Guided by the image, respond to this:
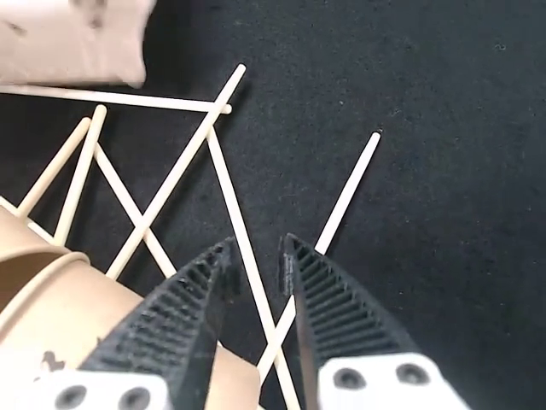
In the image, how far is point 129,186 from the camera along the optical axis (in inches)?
8.22

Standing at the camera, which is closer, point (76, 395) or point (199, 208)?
point (76, 395)

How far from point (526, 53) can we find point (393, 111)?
0.310 ft

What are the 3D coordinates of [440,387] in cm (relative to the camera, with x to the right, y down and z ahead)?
(3.4, 3.7, 7.6)

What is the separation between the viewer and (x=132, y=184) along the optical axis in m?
0.21

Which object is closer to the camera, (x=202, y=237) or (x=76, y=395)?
(x=76, y=395)

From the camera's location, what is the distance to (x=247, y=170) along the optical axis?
0.695ft

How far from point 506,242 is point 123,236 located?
7.88 inches

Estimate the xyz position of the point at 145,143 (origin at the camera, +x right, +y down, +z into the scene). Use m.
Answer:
(-0.068, -0.032, 0.216)

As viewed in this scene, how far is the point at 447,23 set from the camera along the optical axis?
23.9 cm

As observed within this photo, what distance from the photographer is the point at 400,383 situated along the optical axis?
0.08 m

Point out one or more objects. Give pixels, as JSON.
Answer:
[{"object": "paper cup", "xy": [60, 299]}]

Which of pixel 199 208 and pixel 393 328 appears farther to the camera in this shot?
pixel 199 208

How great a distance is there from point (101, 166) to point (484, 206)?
207 mm

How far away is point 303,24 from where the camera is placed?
0.778ft

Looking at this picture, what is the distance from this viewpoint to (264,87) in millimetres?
225

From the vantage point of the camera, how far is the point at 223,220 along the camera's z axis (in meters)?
0.20

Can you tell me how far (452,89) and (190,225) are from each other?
6.67 inches
